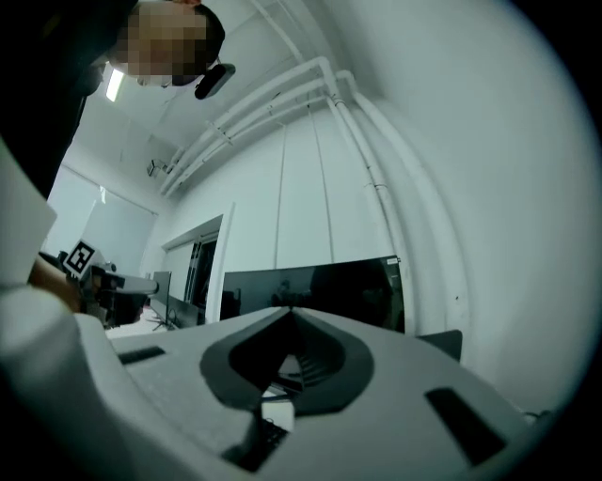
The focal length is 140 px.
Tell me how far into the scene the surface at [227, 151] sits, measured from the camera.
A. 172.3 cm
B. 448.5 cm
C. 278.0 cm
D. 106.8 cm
A

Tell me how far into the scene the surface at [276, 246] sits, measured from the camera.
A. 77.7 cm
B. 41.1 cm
A

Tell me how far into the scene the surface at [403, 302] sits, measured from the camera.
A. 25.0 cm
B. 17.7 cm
A

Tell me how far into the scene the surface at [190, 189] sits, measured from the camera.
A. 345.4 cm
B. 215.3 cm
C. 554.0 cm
B

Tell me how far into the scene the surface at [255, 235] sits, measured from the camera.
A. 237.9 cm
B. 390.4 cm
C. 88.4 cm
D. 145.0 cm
C

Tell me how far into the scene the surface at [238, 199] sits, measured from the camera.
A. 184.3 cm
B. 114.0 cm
B

